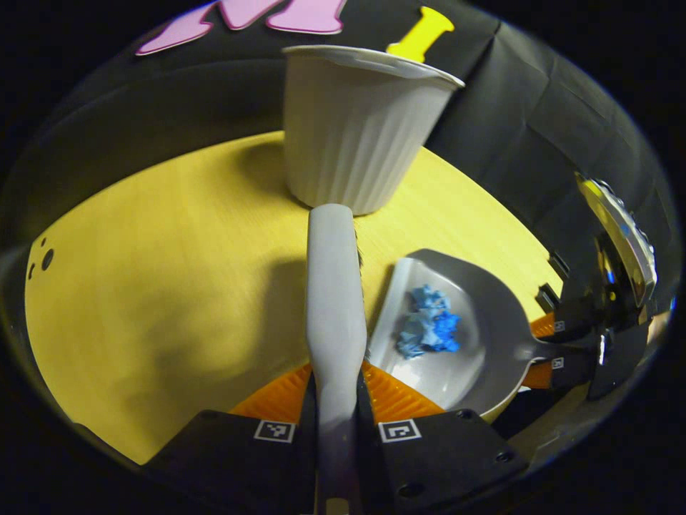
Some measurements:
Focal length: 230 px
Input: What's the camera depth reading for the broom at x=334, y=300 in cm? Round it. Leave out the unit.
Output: 13
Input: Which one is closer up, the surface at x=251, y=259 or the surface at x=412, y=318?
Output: surface at x=412, y=318
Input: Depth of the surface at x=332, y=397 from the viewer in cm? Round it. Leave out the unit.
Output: 10
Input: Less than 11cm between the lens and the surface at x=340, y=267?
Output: No
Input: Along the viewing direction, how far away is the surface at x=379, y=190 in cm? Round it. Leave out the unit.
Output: 29
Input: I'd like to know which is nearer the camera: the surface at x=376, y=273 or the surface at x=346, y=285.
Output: surface at x=346, y=285
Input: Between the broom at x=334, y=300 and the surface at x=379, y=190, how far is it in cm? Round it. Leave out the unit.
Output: 21
